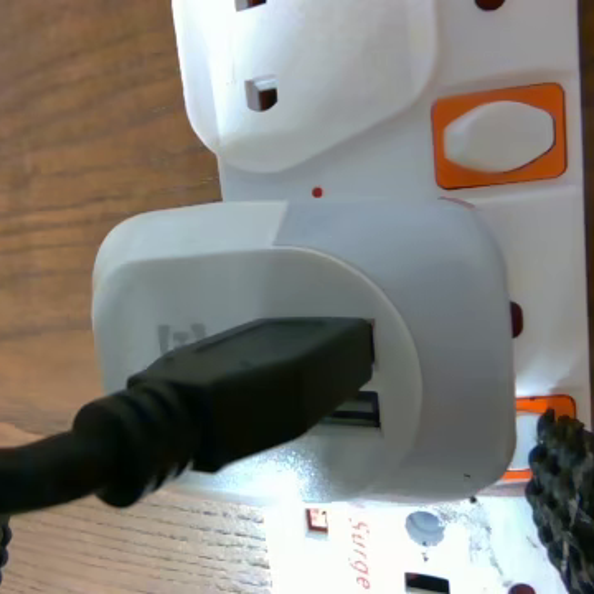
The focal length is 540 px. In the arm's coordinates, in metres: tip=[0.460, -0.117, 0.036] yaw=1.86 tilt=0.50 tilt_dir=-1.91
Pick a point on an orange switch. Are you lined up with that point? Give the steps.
Orange switch: pixel (497, 134)
Spot straight below the gripper: (323, 405)
Offset right in the image ≈ 0.037 m
Offset up in the image ≈ 0.062 m
Image right, in the arm's axes = (cos(yaw), sin(yaw)) = (cos(1.86), sin(1.86)) = (-0.285, 0.958)
Image up, in the arm's axes = (-sin(yaw), cos(yaw)) = (-0.958, -0.285)
Move = offset right × image right + offset up × image up = 0.037 × (-0.285, 0.958) + 0.062 × (-0.958, -0.285) = (-0.070, 0.018) m
Target = tip + move = (0.460, -0.117) + (-0.070, 0.018) = (0.390, -0.099) m
Distance to move = √((-0.070)² + 0.018²) = 0.072 m
Lined up (within 0.02 m)? 0.072 ≥ 0.02, so no
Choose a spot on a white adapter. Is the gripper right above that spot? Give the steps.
White adapter: pixel (360, 278)
Spot straight below the gripper: (323, 405)
Offset right in the image ≈ 0.022 m
Offset up in the image ≈ 0.040 m
Image right, in the arm's axes = (cos(yaw), sin(yaw)) = (cos(1.86), sin(1.86)) = (-0.285, 0.958)
Image up, in the arm's axes = (-sin(yaw), cos(yaw)) = (-0.958, -0.285)
Move = offset right × image right + offset up × image up = 0.022 × (-0.285, 0.958) + 0.040 × (-0.958, -0.285) = (-0.045, 0.010) m
Target = tip + move = (0.460, -0.117) + (-0.045, 0.010) = (0.415, -0.107) m
Distance to move = √((-0.045)² + 0.010²) = 0.046 m
Lined up (within 0.02 m)? 0.046 ≥ 0.02, so no
